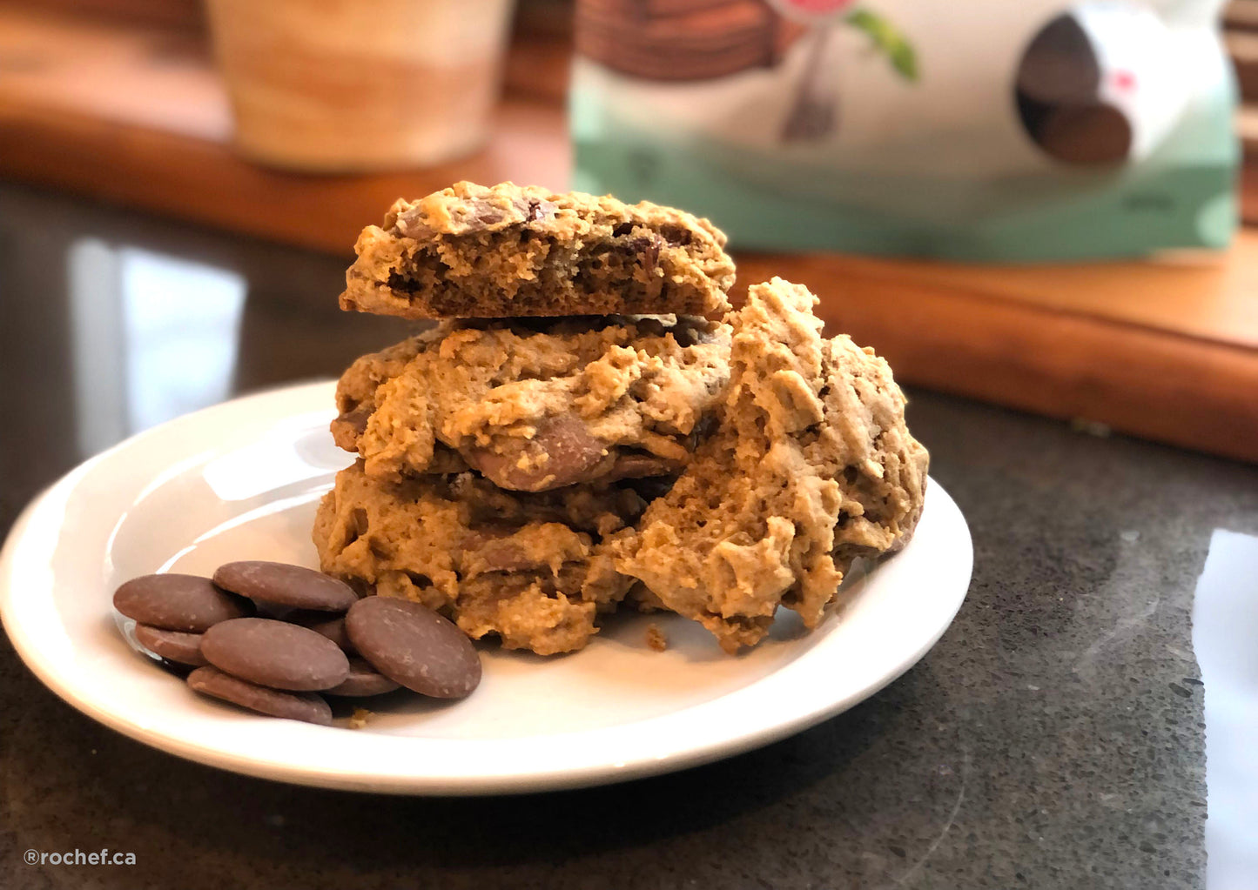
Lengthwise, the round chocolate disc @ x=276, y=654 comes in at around 2.6 cm.
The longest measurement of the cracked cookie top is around 7.3 cm.
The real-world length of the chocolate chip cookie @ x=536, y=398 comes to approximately 7.7 cm.
